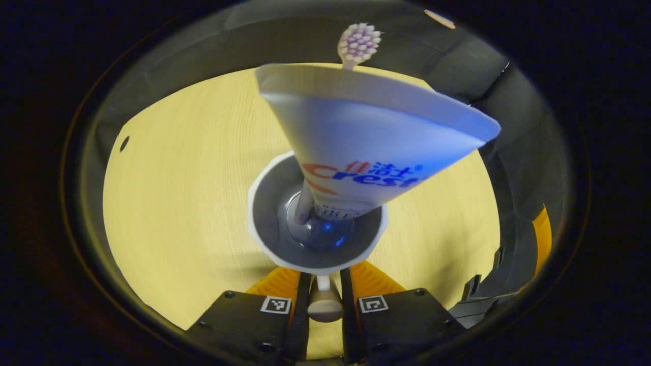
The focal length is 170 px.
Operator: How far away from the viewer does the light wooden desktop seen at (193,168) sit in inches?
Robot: 8.0 inches
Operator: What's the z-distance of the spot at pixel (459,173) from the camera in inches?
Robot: 12.0 inches
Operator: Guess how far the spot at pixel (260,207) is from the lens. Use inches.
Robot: 3.9 inches
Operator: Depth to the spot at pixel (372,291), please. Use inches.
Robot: 3.3 inches
